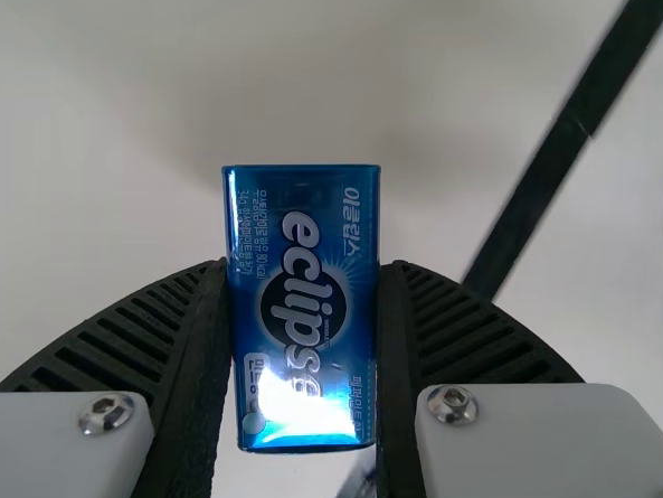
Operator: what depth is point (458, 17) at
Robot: 6.2 in from the camera.
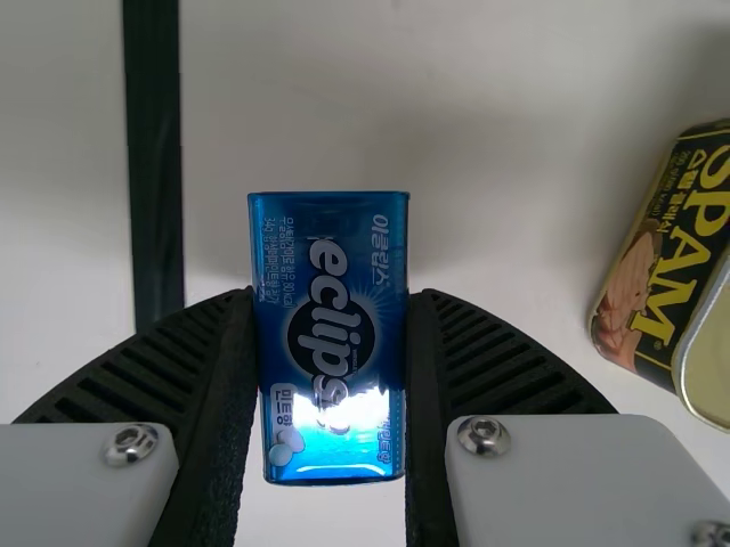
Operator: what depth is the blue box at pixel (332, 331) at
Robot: 4.1 in from the camera.
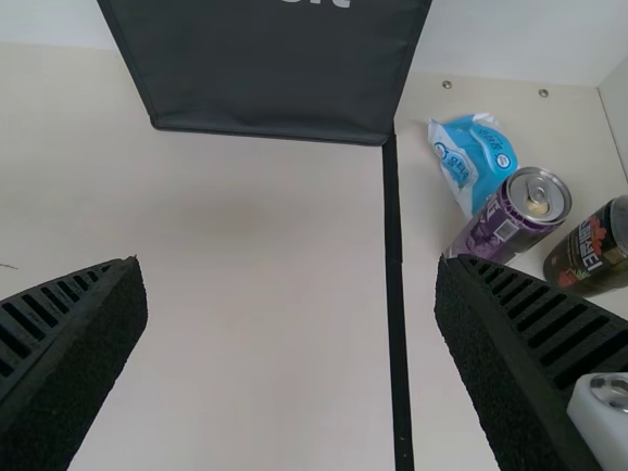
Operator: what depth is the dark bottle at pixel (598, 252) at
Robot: 15.1 in from the camera.
